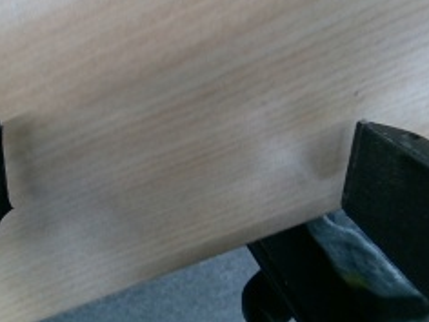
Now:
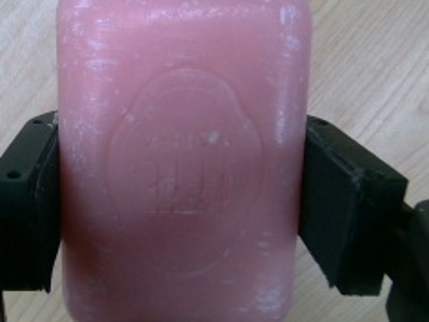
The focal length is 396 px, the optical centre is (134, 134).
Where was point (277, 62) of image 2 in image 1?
moved
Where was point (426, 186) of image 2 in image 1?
out of view
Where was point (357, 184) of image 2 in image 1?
on the gripper
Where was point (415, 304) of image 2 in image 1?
on the gripper
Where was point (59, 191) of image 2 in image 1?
on the gripper
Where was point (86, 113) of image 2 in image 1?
moved
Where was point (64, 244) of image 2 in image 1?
on the gripper
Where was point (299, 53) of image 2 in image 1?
moved
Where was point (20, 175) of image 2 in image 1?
on the gripper
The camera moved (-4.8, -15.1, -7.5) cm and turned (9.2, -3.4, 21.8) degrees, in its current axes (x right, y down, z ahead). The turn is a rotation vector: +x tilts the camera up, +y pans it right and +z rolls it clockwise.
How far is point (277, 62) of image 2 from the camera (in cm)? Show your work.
Same point in image 1: it moved, so can't triangulate
Estimated depth ≈ 7.3 cm
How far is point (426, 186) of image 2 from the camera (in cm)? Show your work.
Same point in image 1: out of view, so can't triangulate
Estimated depth ≈ 15.1 cm
